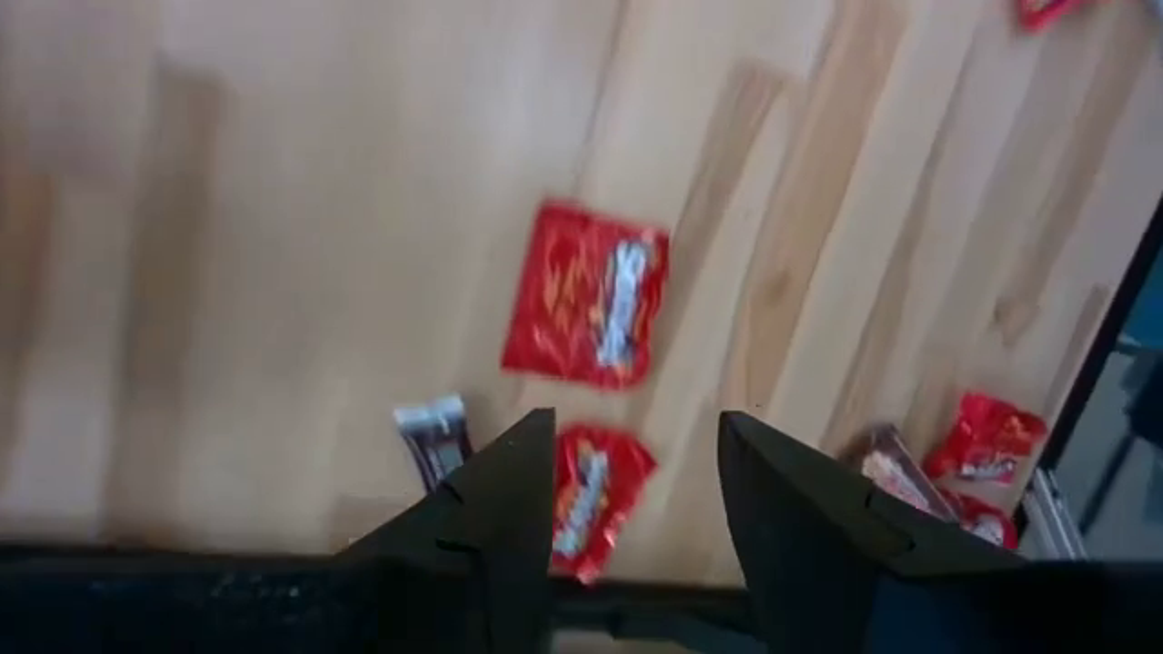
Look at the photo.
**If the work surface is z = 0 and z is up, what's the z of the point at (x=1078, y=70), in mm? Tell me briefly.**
It's 0 mm up.

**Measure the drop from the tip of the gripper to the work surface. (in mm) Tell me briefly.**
The tips are 172 mm up.

